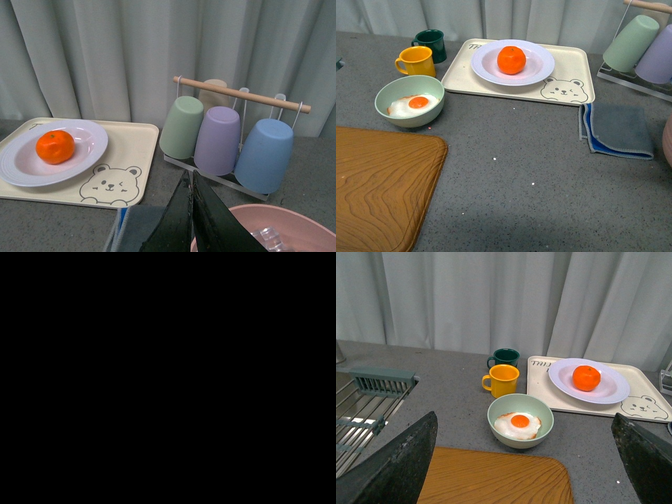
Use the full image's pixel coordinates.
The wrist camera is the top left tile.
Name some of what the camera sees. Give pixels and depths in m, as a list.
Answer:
- folded grey cloth (137, 224): 0.327 m
- pink basin (262, 226): 0.269 m

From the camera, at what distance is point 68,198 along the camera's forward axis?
1.279 feet

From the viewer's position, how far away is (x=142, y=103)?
1.892ft

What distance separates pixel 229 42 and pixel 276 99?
17.8 cm

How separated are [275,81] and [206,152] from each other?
0.288m

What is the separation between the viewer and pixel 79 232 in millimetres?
336

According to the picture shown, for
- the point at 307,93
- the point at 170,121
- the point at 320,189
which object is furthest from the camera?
the point at 307,93

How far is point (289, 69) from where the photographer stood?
0.478 m

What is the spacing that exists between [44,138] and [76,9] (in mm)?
271

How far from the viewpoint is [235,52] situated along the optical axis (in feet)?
1.531

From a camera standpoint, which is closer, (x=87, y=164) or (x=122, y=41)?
(x=87, y=164)

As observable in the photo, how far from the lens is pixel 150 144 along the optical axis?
536 mm

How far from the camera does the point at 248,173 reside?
334 mm

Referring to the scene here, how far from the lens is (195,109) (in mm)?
360

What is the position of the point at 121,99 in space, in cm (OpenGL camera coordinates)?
(-12.4, 7.7, -55.5)

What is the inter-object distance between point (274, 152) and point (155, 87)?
330 mm

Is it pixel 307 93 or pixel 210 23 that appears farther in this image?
pixel 307 93

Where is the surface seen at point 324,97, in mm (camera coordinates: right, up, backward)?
(392, 78, -520)
